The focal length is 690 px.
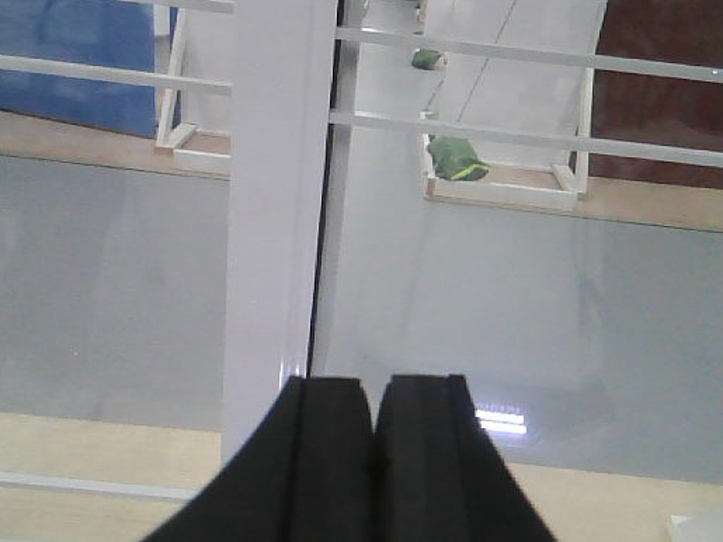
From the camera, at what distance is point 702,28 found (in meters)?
0.491

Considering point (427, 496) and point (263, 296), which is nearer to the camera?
point (427, 496)

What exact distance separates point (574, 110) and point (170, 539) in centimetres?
49.8

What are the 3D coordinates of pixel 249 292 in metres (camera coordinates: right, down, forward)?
(-0.091, 0.018, 0.573)

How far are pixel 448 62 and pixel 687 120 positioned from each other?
18.8cm

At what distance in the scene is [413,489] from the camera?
0.085 meters

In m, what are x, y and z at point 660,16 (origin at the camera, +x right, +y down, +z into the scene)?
(0.213, -0.182, 0.489)

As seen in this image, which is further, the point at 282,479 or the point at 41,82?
the point at 41,82

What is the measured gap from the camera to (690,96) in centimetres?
51.3

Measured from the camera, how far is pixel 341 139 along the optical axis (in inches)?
20.82

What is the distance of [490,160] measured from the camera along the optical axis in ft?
1.753

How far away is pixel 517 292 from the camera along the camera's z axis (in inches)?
23.09

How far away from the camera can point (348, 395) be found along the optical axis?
109mm

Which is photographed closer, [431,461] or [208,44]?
[431,461]

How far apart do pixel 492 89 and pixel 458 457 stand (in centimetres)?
45.3

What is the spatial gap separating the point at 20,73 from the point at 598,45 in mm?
441

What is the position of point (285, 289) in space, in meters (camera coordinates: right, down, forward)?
(-0.061, 0.015, 0.570)

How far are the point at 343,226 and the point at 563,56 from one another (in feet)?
0.696

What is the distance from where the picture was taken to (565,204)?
549 millimetres

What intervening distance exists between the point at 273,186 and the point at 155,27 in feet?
0.485

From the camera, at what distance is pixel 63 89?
21.67 inches
